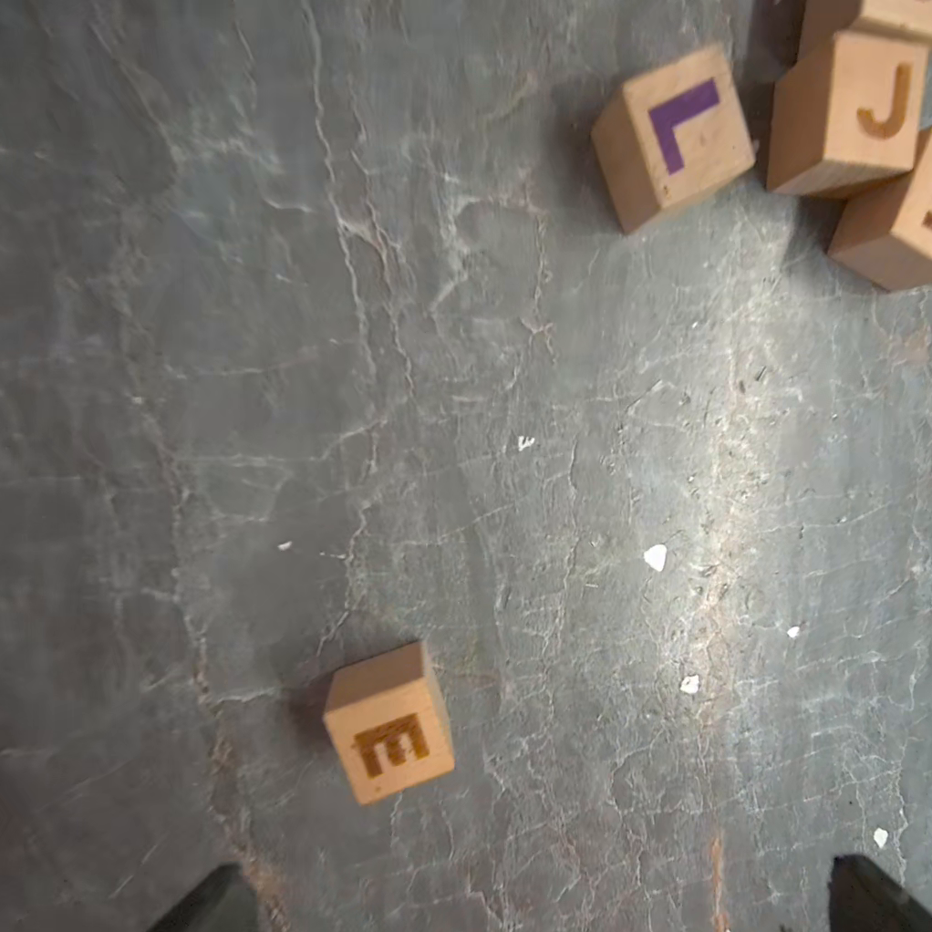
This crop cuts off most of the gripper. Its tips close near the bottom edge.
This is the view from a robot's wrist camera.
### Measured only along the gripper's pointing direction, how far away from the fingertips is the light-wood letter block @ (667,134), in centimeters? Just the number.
13

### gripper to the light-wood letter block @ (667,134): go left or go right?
right

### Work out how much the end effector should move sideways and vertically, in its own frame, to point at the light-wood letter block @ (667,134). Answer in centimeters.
right: 3; up: 10

